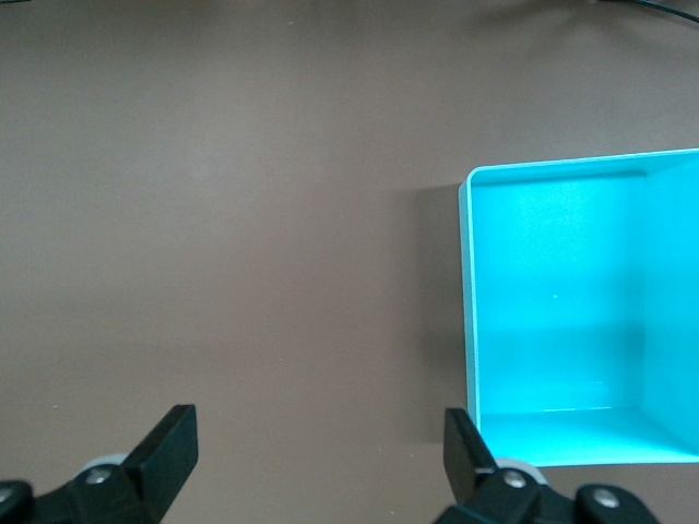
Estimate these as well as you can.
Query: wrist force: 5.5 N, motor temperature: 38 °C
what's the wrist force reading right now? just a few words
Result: 5.5 N
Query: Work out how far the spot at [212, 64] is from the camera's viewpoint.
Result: about 20.3 inches
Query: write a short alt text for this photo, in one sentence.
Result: a robot gripper's two black fingers hover over a grey-brown surface with an empty bright blue bin on the right.
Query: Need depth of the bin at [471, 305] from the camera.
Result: about 17.7 inches
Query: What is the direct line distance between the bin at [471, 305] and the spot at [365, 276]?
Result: about 5.6 inches
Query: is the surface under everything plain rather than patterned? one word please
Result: yes
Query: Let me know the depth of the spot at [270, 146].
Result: about 20.6 inches
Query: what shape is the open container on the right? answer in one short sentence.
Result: it's a rectangular box shape with slightly rounded corners.
